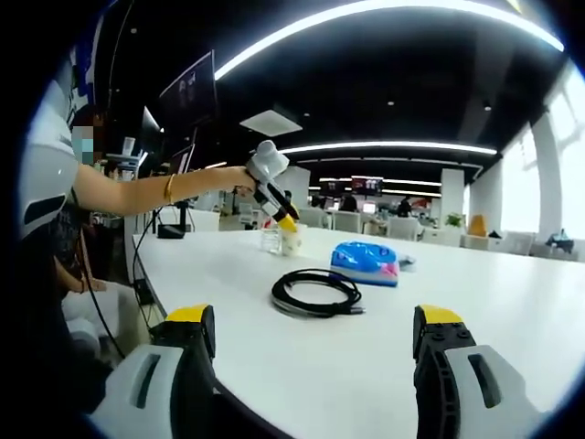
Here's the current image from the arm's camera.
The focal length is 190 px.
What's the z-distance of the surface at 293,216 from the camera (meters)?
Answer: Relative to the camera, the surface at 293,216 sits at a depth of 0.469 m.
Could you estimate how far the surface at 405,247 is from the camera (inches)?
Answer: The distance from the camera to the surface at 405,247 is 32.8 in.
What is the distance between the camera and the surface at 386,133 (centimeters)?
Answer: Looking through the camera, the surface at 386,133 is about 361.8 cm away.
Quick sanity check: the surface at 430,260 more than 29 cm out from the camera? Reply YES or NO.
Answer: YES
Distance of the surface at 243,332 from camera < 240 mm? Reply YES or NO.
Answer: YES
